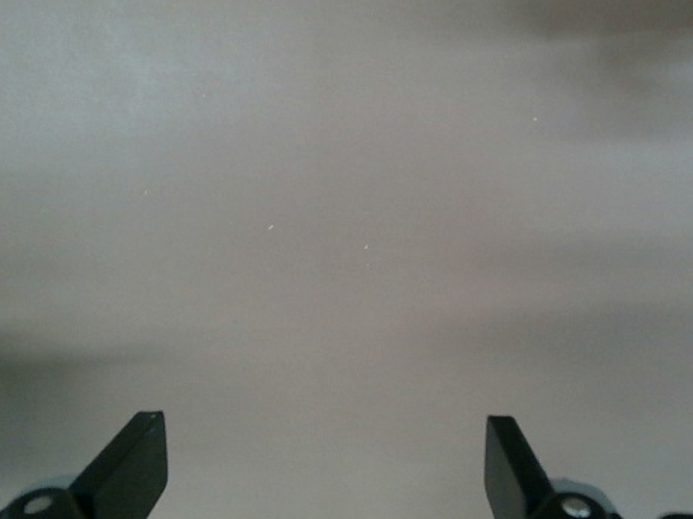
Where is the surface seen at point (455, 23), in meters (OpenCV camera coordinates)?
(0.106, -0.229, 0.511)

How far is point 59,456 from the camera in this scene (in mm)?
632

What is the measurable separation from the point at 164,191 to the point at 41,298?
180 millimetres

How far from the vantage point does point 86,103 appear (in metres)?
0.543

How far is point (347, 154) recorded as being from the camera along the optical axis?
544 millimetres

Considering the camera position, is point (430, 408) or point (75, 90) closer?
point (75, 90)

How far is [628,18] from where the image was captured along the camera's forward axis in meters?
0.503

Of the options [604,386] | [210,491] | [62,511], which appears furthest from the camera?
[210,491]

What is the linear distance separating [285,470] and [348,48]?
460 millimetres

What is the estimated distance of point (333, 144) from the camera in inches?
21.33

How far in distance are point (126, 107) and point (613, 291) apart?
535mm

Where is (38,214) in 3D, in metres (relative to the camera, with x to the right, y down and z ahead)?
(-0.318, -0.047, 0.570)

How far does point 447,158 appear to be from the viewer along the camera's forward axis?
0.541 m

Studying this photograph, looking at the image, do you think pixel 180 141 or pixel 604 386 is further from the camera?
pixel 604 386

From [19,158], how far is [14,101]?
5.6 cm

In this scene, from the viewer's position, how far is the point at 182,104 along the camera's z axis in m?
0.539

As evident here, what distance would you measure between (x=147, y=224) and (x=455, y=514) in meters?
0.469

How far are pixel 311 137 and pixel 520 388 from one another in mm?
349

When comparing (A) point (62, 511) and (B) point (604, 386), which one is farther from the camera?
(B) point (604, 386)

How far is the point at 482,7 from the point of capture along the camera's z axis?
0.507 meters

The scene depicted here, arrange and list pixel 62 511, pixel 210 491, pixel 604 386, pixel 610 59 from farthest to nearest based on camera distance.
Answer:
pixel 210 491 > pixel 604 386 > pixel 610 59 > pixel 62 511

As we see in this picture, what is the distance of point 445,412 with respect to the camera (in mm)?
602

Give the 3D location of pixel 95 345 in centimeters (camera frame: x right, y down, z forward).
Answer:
(-27.1, 9.2, 60.1)
